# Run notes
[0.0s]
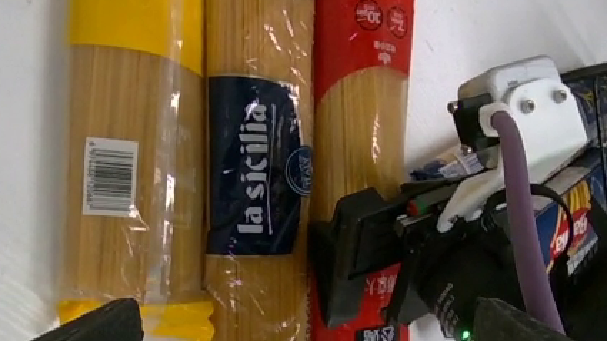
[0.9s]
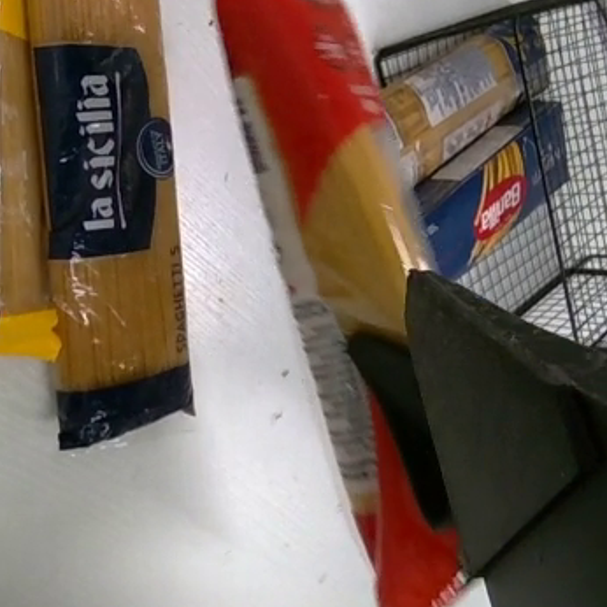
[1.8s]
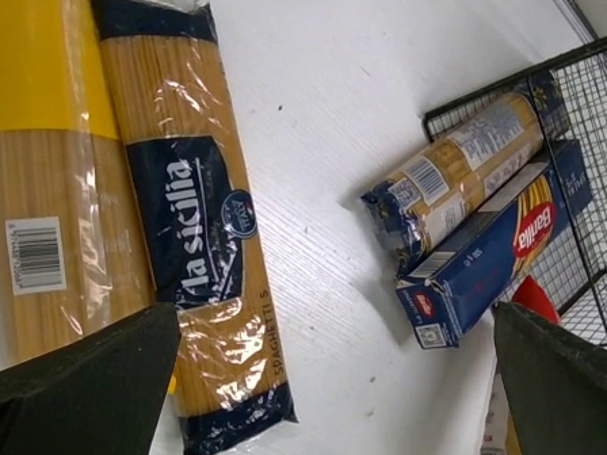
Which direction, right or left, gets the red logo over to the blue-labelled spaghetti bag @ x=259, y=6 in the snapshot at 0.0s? left
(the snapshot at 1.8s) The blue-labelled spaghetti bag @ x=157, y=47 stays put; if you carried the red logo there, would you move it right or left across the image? left
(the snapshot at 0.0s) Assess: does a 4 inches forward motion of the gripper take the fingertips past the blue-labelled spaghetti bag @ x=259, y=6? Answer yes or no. no
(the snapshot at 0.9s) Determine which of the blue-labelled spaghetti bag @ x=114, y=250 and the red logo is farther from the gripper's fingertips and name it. the red logo
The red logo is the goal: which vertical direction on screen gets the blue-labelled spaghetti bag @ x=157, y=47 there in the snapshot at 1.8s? down
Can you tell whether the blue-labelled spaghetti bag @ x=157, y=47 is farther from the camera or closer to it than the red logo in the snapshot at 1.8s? closer
